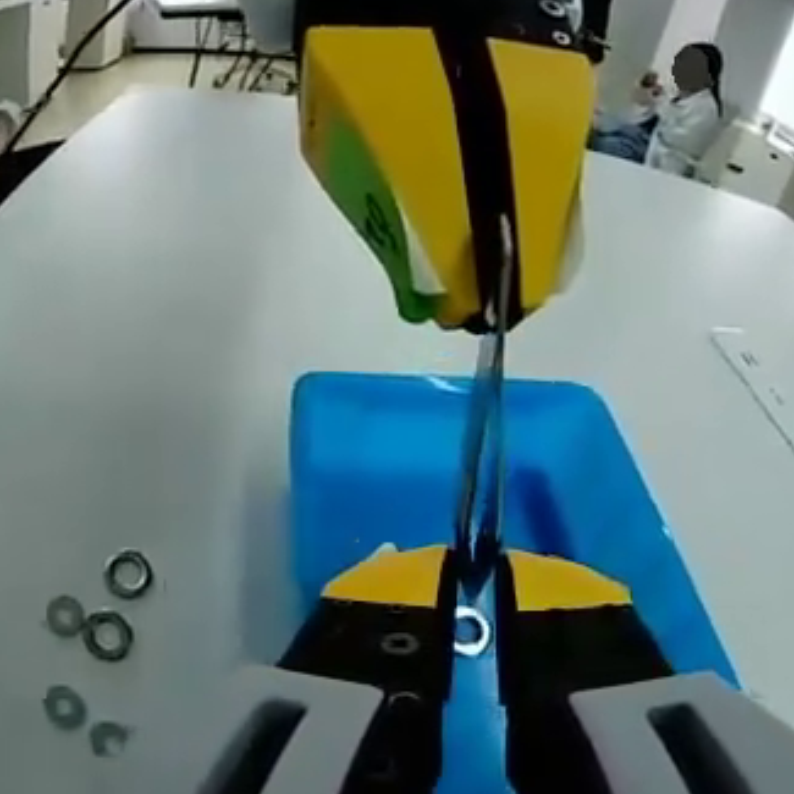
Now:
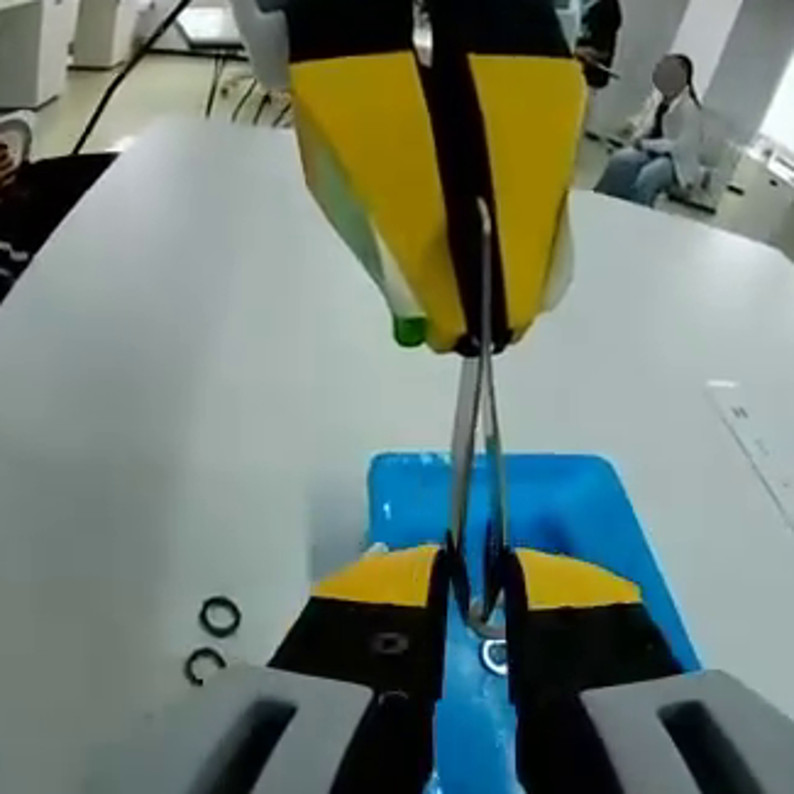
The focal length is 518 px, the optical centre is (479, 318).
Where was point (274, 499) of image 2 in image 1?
[214, 445]
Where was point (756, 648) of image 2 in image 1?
[784, 619]
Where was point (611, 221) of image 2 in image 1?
[614, 179]
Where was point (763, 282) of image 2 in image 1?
[773, 243]
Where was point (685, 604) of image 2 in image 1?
[700, 569]
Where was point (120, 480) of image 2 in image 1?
[53, 426]
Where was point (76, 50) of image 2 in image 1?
[67, 52]
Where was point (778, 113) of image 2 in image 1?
[776, 89]
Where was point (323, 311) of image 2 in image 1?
[288, 255]
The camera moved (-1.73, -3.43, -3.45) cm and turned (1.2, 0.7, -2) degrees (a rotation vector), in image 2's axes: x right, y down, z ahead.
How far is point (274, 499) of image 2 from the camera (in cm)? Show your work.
Same point in image 1: (214, 445)
Lens distortion: too large to triangulate
Depth by eye ~ 22.8 cm
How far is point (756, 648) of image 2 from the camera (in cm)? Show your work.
Same point in image 1: (784, 619)
Lens distortion: too large to triangulate
Depth by eye ~ 22.6 cm
